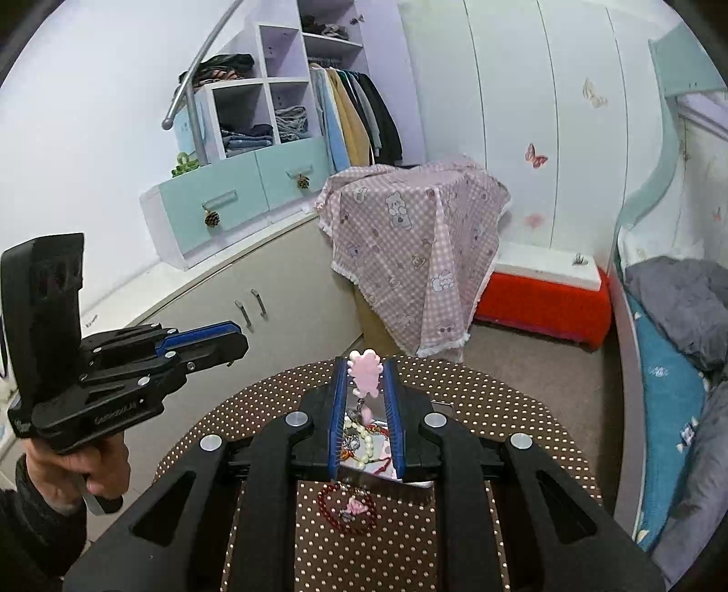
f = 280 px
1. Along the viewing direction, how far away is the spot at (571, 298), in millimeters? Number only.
1020
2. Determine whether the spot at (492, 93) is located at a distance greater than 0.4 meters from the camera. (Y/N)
Y
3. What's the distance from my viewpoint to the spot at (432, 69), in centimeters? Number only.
109.2
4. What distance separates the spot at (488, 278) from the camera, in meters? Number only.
1.231
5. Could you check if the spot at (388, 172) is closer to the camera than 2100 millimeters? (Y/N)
Y
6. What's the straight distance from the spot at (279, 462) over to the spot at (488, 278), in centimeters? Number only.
132.7
